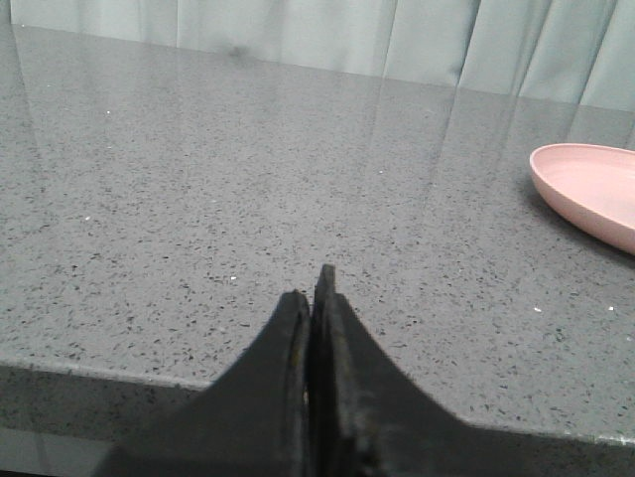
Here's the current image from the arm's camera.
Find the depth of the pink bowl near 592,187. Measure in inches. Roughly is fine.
16
